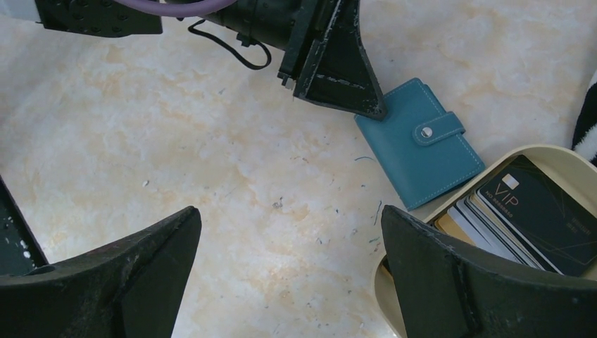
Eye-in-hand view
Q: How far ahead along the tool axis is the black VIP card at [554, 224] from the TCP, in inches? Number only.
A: 1.3
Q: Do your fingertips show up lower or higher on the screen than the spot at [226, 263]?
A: higher
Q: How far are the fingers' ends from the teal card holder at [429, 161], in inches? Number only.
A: 6.7
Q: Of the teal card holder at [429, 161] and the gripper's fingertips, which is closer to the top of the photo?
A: the teal card holder at [429, 161]
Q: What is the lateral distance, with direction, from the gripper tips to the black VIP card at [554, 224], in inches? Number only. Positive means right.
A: +7.7
